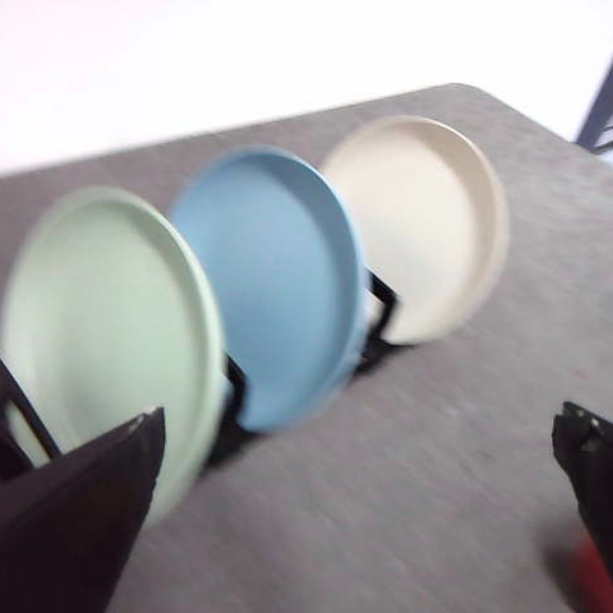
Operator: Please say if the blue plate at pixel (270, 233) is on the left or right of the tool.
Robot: Left
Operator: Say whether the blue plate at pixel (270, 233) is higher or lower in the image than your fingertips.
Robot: Higher
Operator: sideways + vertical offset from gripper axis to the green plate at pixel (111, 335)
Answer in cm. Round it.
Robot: Left: 17 cm, then down: 8 cm
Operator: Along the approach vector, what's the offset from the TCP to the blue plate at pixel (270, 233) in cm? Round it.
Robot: About 33 cm
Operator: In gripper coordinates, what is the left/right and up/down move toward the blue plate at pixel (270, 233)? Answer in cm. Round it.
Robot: Left: 7 cm, then down: 3 cm
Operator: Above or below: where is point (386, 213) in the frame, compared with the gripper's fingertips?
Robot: Above
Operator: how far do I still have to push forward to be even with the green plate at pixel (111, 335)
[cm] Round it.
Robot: About 25 cm
